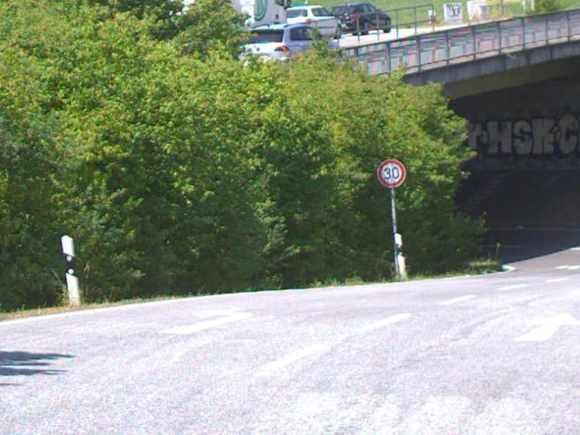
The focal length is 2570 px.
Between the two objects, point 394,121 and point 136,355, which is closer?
point 136,355

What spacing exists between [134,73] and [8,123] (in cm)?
741

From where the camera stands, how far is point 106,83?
36213mm

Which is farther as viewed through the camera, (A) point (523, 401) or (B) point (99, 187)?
(B) point (99, 187)

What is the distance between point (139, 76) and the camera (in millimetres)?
37374

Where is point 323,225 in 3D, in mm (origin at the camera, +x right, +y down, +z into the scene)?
(637, 142, 48862)

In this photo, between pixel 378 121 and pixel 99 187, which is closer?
pixel 99 187

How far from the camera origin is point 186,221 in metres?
38.9

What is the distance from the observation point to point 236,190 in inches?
1570

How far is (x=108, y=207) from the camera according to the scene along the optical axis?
3365 cm

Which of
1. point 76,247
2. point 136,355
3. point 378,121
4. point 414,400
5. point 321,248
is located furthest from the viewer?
point 378,121

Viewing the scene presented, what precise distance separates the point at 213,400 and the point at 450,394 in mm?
1894

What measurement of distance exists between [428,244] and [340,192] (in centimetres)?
484

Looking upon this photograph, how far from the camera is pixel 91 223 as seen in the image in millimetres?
33608

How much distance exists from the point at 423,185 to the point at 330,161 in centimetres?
661

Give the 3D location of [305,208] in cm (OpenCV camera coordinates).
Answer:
(28, -18, 4788)

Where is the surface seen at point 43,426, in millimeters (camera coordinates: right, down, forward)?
(-1370, 1155, 14262)

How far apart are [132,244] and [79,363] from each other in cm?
1635

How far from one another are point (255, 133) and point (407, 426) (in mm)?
26241

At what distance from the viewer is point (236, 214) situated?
4117cm

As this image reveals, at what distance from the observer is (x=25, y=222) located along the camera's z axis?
30539 mm

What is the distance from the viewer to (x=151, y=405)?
15.8 metres

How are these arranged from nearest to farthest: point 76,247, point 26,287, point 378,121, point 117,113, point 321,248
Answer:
1. point 26,287
2. point 76,247
3. point 117,113
4. point 321,248
5. point 378,121
